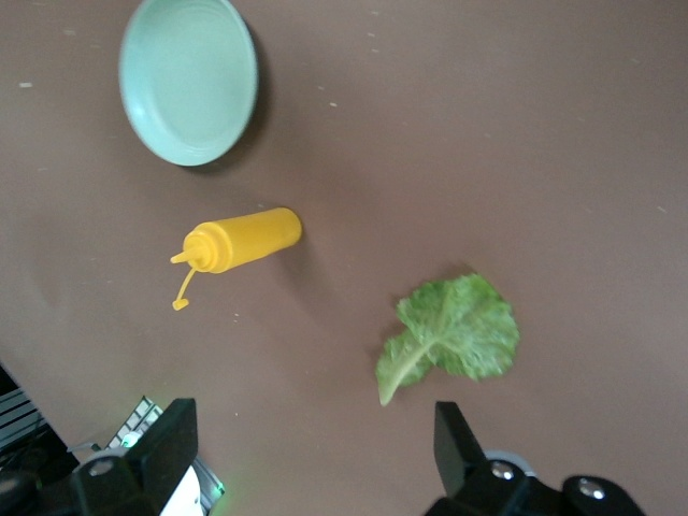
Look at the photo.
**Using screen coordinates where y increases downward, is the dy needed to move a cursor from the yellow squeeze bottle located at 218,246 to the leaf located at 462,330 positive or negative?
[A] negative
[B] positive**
B

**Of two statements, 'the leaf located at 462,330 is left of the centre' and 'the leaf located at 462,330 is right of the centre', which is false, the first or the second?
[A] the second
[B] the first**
B

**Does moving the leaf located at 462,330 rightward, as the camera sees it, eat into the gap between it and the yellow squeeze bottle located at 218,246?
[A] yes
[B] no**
B

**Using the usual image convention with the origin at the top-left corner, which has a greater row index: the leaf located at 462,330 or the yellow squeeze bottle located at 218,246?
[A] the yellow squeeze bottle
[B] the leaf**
B

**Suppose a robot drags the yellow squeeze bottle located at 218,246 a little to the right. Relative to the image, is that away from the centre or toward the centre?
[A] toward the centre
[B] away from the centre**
A

